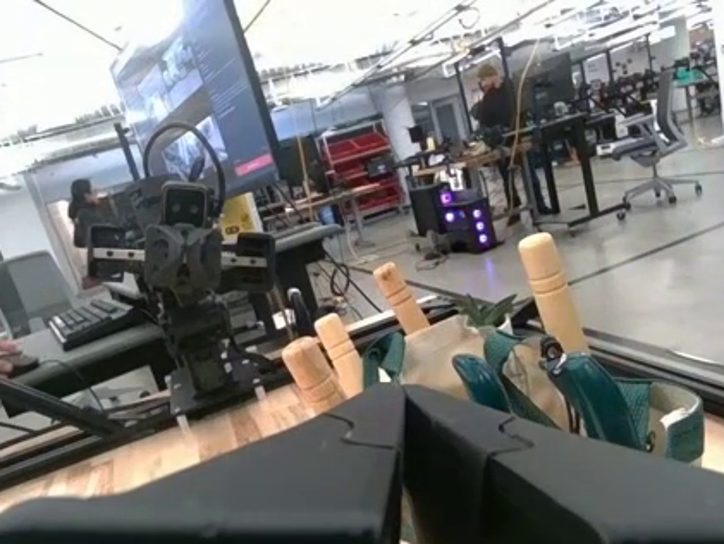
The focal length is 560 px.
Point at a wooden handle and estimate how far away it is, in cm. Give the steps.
Pixel: (387, 274)
Opposite edges: (382, 265), (418, 330)
Size in the image = sqrt((418 - 382)**2 + (330 - 265)**2) = 74 px
Actual size ~ 4.9 cm
Depth = focal length * actual size / size in the image = 560 * 4.9 / 74 = 37.1 cm
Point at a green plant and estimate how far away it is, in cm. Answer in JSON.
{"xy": [487, 312], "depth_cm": 57.8}
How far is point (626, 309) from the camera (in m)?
3.08
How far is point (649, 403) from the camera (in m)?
0.23
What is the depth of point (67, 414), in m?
0.71
